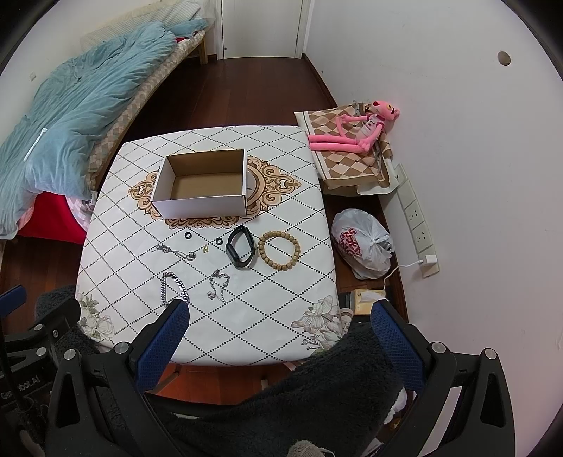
Query: Could you estimate how far the empty white cardboard box @ (201, 204) is from the camera?
Result: 37.5 centimeters
Query: Could you estimate how far the white plastic bag @ (364, 243) is from the camera?
Result: 72.1 centimeters
Query: Could you estimate how far the wall sockets @ (417, 218) is from the camera?
Result: 66.5 centimeters
